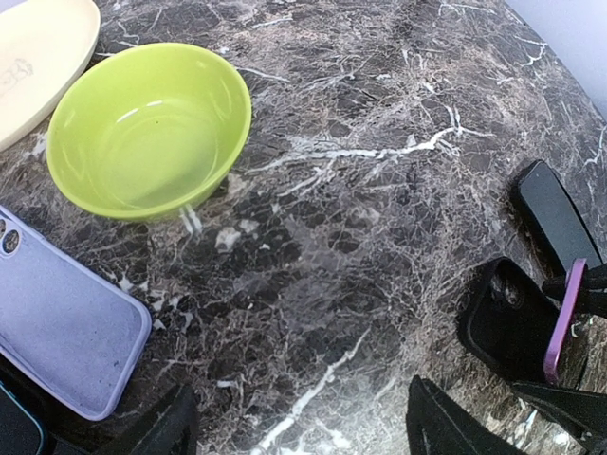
Q1. If the robot kept only the right half of the image, would the part of the phone case at pixel (74,332) still be visible?
A1. no

Q2. Is the claim 'the lime green bowl at pixel (148,132) is not on the left side of the photo' correct?
A2. no

